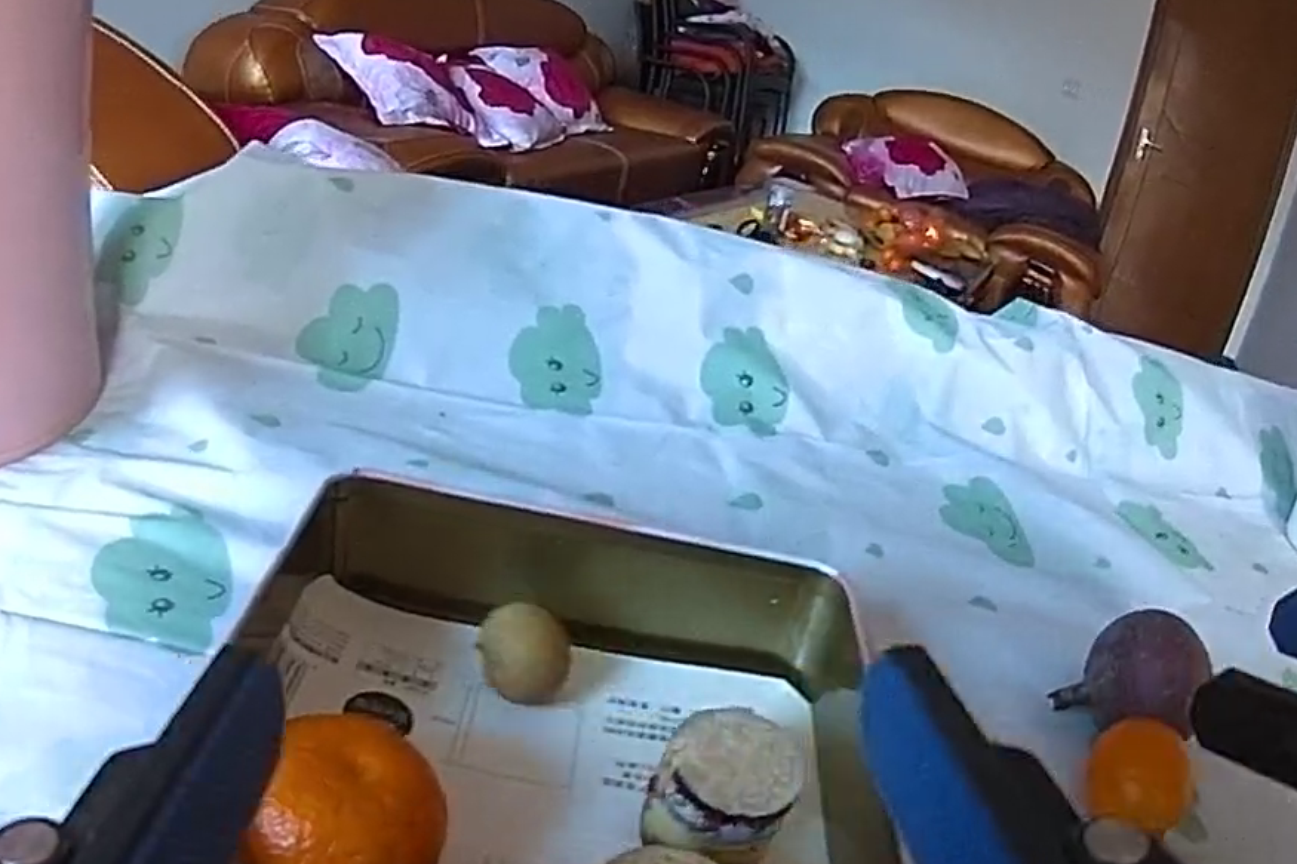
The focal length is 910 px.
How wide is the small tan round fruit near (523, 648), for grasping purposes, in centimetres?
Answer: Around 2.5 centimetres.
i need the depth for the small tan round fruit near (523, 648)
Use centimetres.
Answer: Around 23.6 centimetres.
